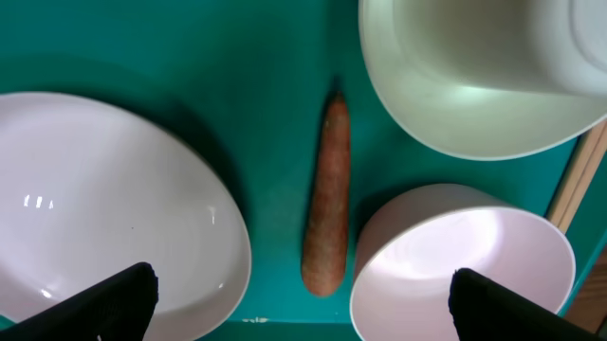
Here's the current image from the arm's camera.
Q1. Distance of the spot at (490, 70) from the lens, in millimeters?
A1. 99

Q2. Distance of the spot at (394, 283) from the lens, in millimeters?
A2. 218

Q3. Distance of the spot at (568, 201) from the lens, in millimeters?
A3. 191

